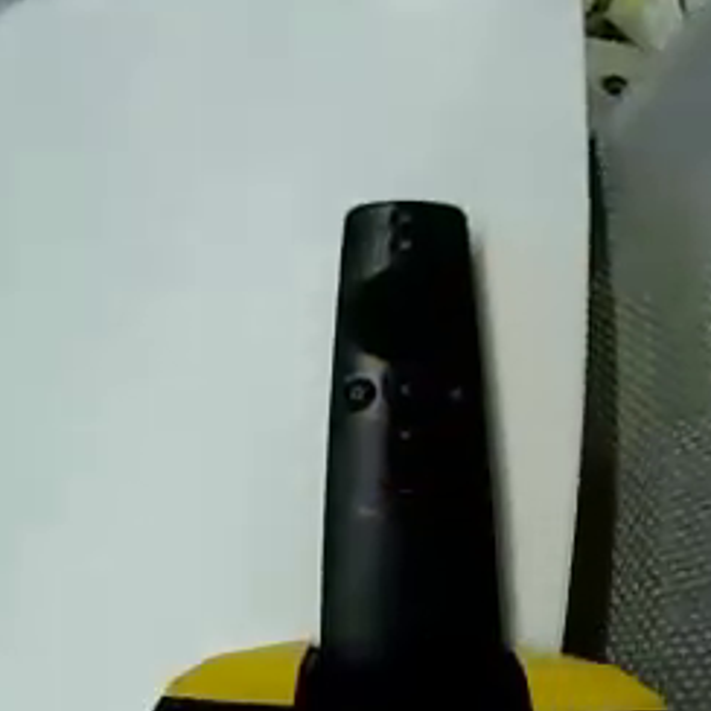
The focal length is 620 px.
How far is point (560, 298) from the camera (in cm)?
18.0
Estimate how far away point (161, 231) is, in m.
0.199
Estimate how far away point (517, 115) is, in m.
0.234
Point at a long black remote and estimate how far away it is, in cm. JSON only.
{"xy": [418, 671], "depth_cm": 10.1}
